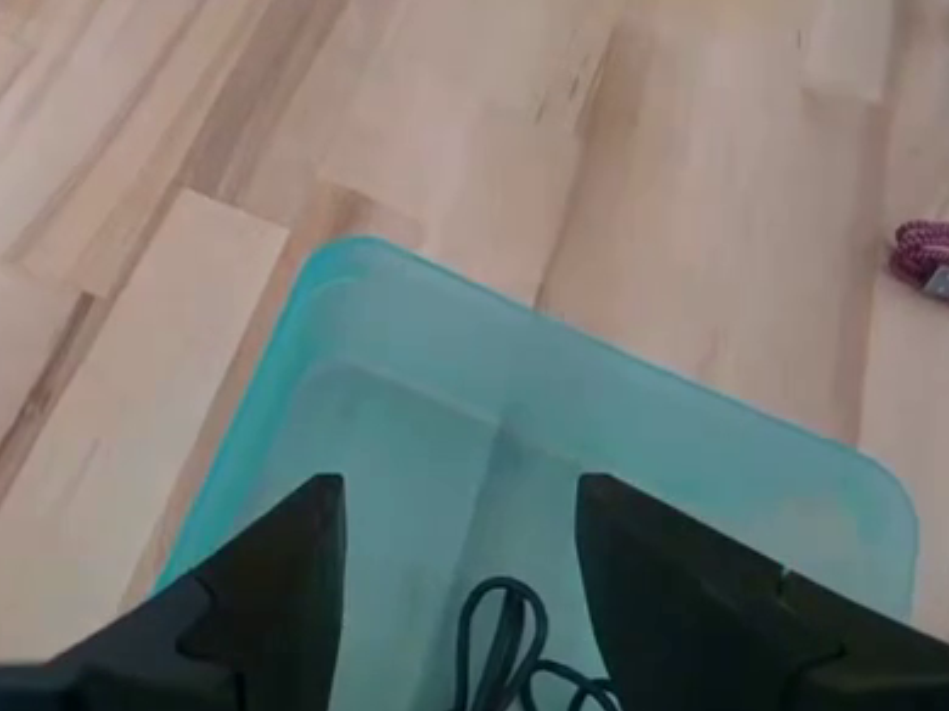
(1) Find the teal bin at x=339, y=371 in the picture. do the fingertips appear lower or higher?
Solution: Lower.
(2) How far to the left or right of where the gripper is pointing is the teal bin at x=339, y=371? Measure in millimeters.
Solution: 30 millimeters left.
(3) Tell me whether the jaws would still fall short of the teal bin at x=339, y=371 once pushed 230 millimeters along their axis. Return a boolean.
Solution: False
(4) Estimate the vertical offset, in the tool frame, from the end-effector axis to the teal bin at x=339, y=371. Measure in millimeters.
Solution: 34 millimeters down.
